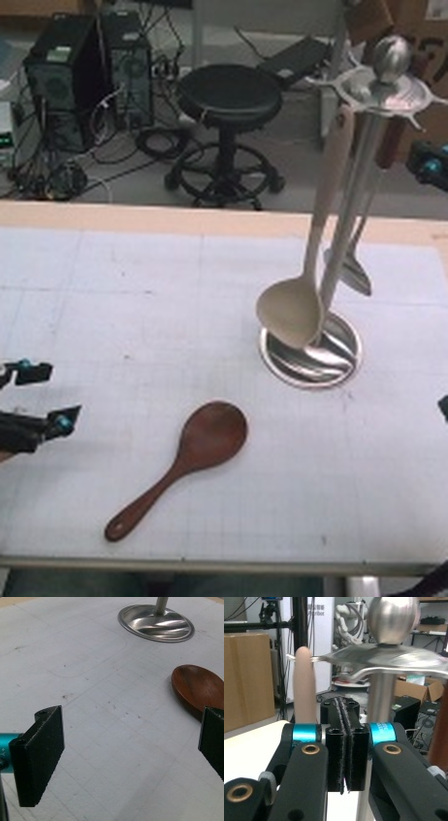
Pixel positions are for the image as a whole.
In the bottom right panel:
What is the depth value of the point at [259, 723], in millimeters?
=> 2208 mm
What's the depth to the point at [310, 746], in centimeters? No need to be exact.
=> 7 cm
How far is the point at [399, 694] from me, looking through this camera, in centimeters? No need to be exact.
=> 277 cm
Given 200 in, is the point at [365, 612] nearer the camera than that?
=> yes
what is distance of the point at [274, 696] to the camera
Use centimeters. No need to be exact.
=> 248 cm
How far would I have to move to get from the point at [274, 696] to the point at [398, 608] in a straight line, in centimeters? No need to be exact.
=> 248 cm
